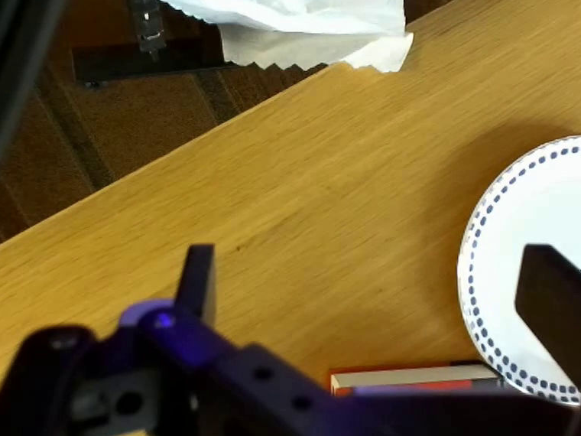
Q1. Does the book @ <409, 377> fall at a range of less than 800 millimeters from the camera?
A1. Yes.

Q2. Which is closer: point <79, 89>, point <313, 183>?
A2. Point <313, 183>.

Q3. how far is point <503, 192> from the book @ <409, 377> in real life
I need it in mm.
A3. Approx. 199 millimeters.

